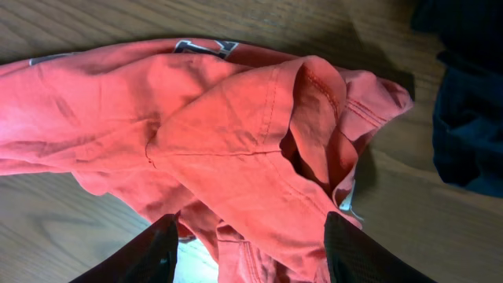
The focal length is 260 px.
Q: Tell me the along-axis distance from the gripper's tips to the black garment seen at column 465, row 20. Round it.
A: about 10 centimeters
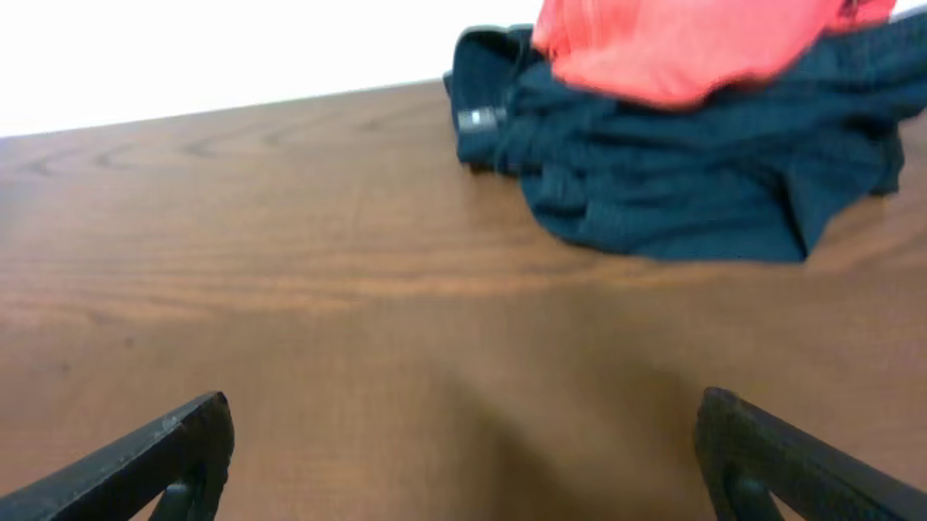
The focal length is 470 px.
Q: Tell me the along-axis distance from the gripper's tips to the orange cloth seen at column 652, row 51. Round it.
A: about 23 centimeters
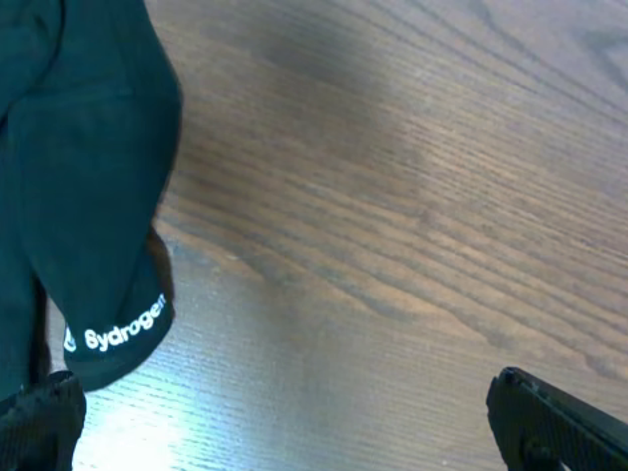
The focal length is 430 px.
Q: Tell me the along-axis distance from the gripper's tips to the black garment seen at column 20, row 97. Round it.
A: about 18 centimeters
